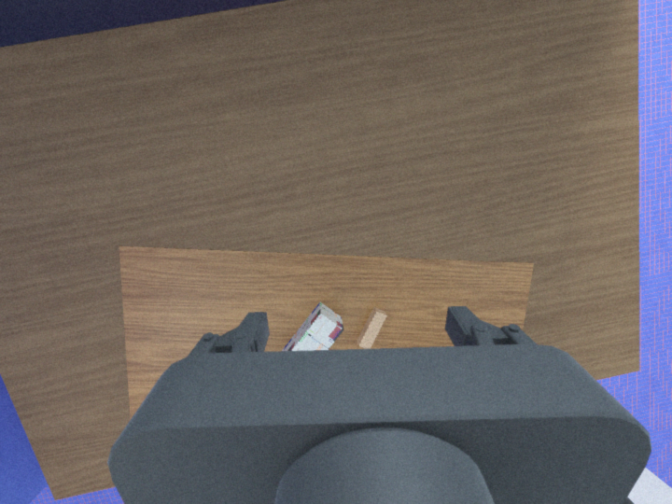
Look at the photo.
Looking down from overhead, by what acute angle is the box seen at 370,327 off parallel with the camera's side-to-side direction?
65 degrees
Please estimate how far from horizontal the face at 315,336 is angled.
0 degrees
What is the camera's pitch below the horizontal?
80 degrees
